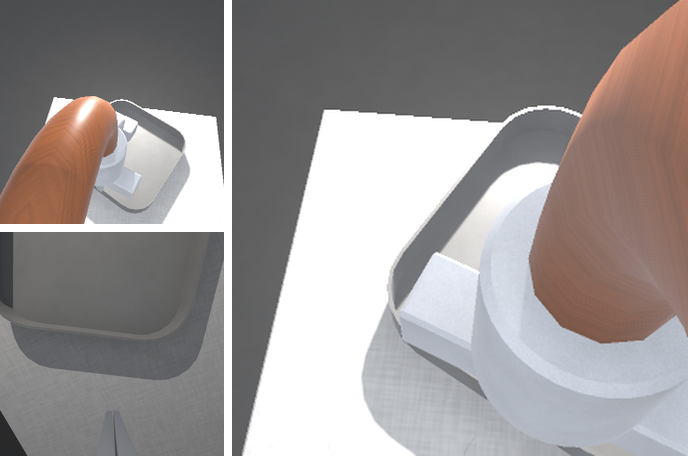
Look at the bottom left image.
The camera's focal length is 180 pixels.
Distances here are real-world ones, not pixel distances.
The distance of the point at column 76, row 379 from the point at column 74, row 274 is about 15.0 centimeters.
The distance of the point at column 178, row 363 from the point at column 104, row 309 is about 13.6 centimeters.
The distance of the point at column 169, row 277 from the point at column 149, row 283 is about 2.7 centimeters.
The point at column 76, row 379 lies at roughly 27.3 centimeters from the camera.
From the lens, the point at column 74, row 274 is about 23.6 centimeters away.
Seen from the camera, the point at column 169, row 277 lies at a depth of 24.2 centimeters.
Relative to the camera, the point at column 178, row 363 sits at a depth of 27.3 centimeters.
